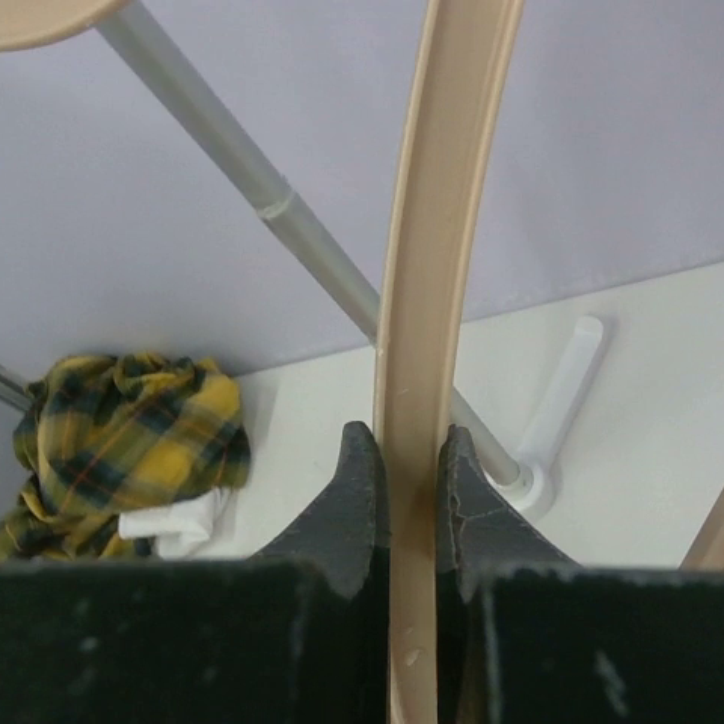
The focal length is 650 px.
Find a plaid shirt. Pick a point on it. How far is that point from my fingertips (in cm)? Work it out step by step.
Where the fingertips would meet: at (416, 438), depth ≈ 15.0 cm
Plaid shirt: at (131, 438), depth ≈ 67.9 cm
Forward = object depth − fingertip depth = 67.9 − 15.0 = 52.9 cm
Right of the fingertips ≈ -30.3 cm
Down from the fingertips ≈ 6.0 cm
Total distance = √(forward² + right² + down²) = √(52.9² + (-30.3)² + 6.0²) = 61.3 cm
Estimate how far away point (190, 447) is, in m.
0.702
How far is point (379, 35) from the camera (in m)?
0.480
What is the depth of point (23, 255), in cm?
69.1
